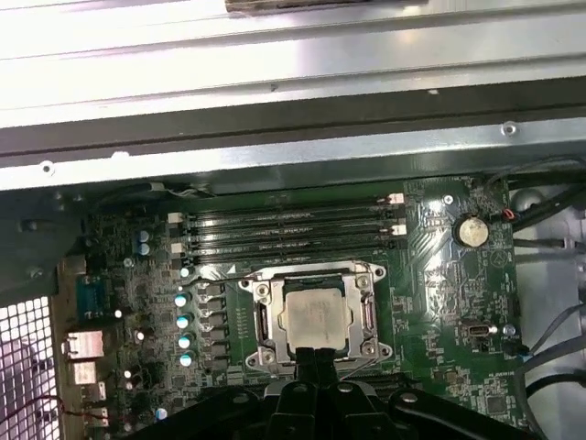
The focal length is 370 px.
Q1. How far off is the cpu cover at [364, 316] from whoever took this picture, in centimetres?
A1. Approximately 24.8 centimeters.

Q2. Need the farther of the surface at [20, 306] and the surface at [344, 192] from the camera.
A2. The surface at [344, 192].

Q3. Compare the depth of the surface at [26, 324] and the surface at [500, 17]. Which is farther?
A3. The surface at [500, 17].

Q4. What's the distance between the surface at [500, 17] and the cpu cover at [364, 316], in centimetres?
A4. Approximately 25.0 centimeters.

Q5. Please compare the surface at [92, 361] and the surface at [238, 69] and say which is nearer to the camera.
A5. The surface at [92, 361].

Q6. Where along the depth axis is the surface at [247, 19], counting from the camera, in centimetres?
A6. Approximately 28.1 centimeters.

